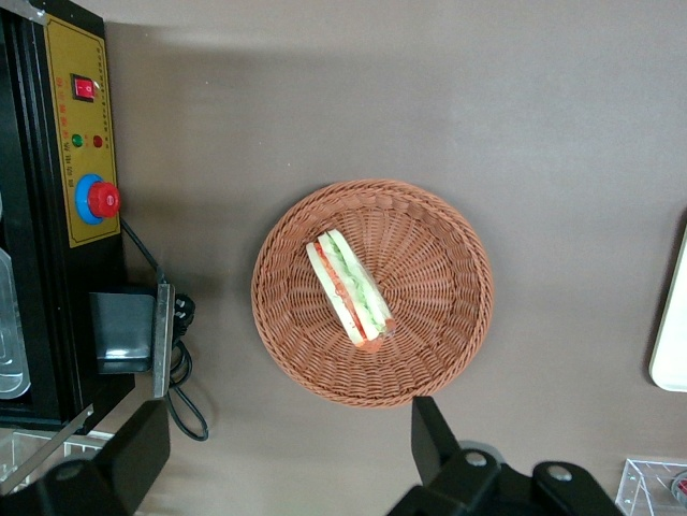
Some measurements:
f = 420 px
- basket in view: yes
